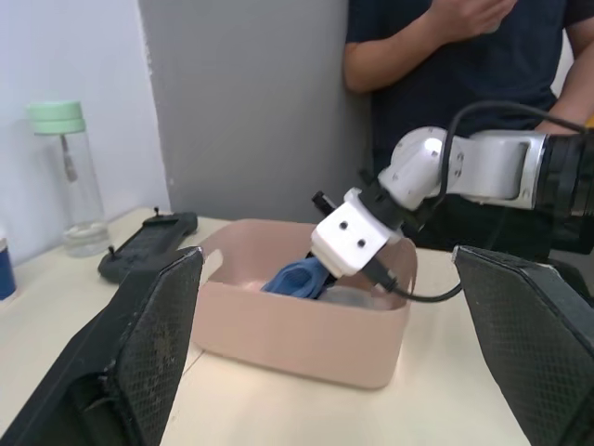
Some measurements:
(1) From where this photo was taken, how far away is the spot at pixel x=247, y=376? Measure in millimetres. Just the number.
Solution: 359
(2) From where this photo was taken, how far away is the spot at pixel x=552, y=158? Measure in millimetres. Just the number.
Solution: 271
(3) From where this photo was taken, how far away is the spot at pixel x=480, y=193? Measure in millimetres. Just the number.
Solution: 288
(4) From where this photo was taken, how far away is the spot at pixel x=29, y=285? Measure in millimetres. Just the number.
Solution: 529
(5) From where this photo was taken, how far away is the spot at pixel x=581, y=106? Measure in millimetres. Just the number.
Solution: 659
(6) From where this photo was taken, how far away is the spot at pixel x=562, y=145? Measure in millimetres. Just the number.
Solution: 269
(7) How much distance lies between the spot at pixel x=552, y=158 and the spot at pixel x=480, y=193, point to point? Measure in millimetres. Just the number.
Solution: 55
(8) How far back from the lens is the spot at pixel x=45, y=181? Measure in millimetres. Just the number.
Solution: 620
